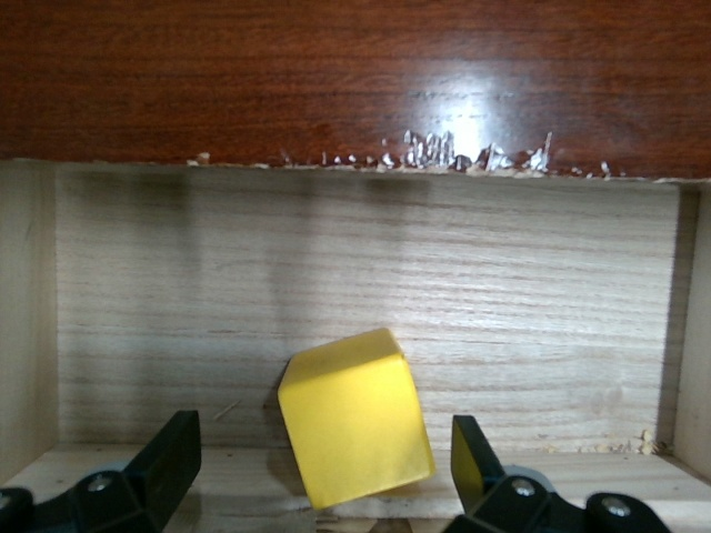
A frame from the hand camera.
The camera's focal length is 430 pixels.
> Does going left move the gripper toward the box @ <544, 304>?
No
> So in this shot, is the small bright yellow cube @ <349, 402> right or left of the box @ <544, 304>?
Left
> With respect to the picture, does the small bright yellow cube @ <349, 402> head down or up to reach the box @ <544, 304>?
Up
